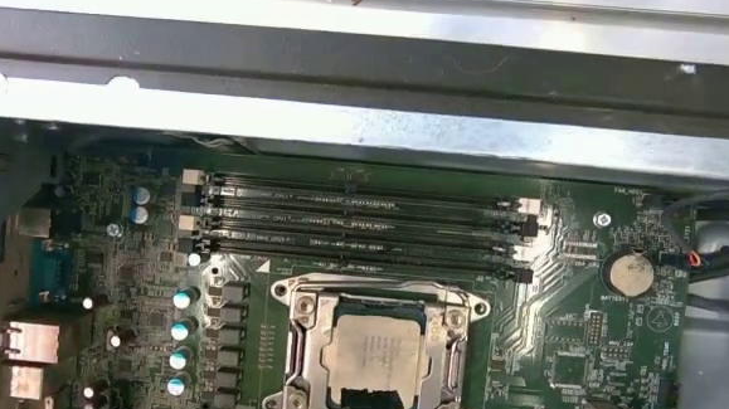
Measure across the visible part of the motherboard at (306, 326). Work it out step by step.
Physical span: about 28.8 cm
Endpoints: (59, 334), (682, 316)
Span in the image = sqrt((682 - 59)^2 + (334 - 316)^2) = 623 px
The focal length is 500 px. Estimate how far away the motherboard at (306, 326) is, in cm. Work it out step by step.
Distance from the camera = focal length * physical span / span in the image = 500 * 28.8 / 623 = 23.1 cm
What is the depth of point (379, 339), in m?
0.230
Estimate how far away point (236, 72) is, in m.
0.085
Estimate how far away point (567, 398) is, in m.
0.238
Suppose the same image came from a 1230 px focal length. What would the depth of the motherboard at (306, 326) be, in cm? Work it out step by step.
Distance from the camera = focal length * physical span / span in the image = 1230 * 28.8 / 623 = 56.9 cm
